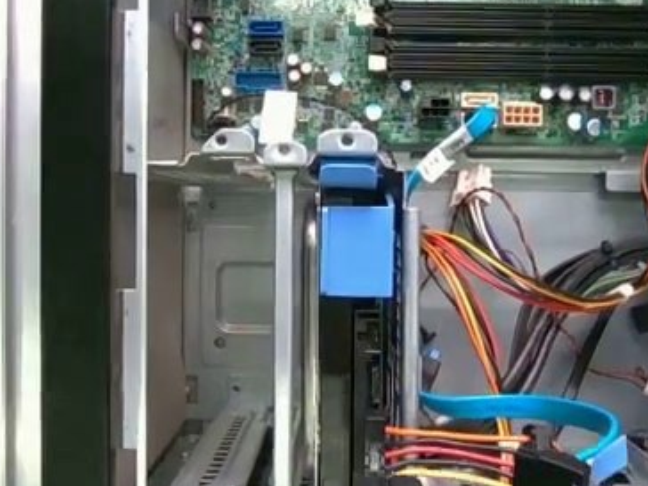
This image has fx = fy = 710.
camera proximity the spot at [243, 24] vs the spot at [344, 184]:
the spot at [344, 184]
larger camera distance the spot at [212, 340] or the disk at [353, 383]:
the spot at [212, 340]
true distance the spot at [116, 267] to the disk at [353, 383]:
7.6 cm
